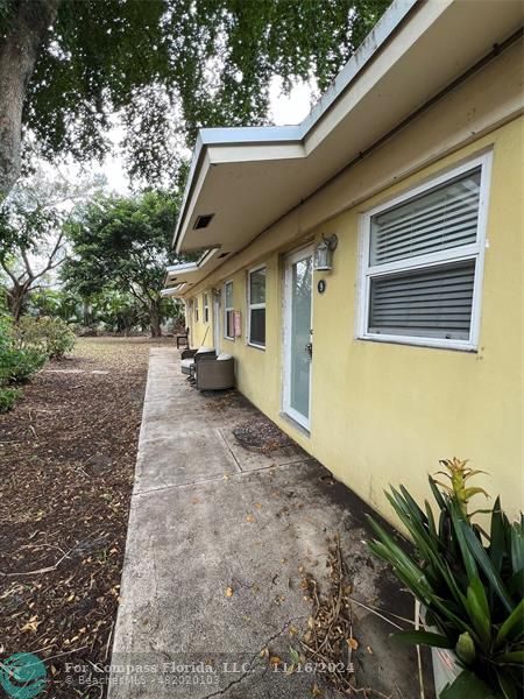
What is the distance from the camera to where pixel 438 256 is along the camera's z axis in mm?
1842

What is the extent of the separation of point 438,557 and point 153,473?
260 centimetres

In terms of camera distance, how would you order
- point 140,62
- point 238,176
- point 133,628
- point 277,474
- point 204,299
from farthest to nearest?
point 204,299 > point 140,62 > point 277,474 > point 238,176 > point 133,628

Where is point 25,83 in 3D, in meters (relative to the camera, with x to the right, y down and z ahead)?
(-4.00, -4.49, 5.06)

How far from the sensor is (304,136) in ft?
6.86

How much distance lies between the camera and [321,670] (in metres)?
1.34

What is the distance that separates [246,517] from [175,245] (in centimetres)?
394

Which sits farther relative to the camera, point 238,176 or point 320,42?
point 320,42

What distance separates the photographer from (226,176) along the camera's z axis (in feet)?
7.66

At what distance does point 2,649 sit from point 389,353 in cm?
272

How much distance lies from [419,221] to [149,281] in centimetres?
1860

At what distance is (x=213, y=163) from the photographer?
2090 millimetres

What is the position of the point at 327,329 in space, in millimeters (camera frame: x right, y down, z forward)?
(653, -202, 2975)

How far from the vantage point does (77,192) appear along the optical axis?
1600 centimetres

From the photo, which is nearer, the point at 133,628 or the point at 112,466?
the point at 133,628

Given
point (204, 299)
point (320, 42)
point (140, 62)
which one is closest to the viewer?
point (320, 42)

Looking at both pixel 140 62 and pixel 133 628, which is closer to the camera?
pixel 133 628

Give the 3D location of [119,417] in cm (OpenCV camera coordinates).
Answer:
(-230, 110, 484)

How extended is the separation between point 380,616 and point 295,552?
0.59 meters

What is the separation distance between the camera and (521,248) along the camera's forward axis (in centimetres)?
139

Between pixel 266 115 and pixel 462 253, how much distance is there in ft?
21.3

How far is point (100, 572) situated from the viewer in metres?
1.91

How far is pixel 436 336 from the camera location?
1.90 metres
